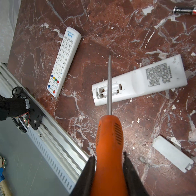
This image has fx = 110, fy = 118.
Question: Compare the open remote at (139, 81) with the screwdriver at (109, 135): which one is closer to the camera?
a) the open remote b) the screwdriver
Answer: b)

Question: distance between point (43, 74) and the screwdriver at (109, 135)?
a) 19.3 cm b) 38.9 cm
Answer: b)

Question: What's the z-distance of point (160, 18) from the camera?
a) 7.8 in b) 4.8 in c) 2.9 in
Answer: a)

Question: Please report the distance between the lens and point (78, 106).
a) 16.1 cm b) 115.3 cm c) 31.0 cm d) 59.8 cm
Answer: c)

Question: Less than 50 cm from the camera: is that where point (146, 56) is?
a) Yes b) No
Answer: a)

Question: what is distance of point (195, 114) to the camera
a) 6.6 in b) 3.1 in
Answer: a)

